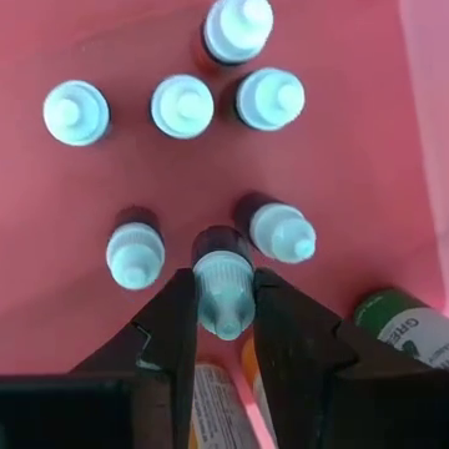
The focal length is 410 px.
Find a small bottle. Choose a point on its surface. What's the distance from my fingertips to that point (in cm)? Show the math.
Where the fingertips would meet: pixel (231, 292), depth ≈ 10.9 cm
Small bottle: pixel (76, 106), depth ≈ 10.1 cm
Ahead = object depth - fingertip depth = 10.1 - 10.9 = -0.8 cm
Right of the fingertips ≈ -3.9 cm
Down from the fingertips ≈ -4.7 cm
Distance = √(ahead² + right² + down²) = √((-0.8)² + (-3.9)² + (-4.7)²) = 6.2 cm
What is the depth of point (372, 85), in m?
0.157
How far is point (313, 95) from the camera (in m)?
0.154
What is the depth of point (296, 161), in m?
0.160
